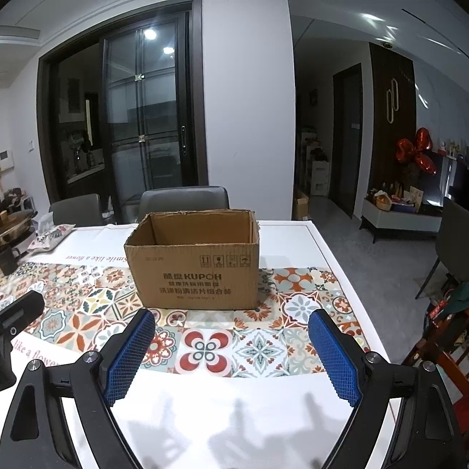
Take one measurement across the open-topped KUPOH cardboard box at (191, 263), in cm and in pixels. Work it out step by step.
Actual size ≈ 20.8 cm
Edges: (191, 210), (191, 309)
Size in pixels = 309 − 210 = 99 px
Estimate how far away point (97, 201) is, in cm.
91.9
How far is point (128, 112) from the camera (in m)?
1.332
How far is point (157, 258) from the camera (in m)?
0.361
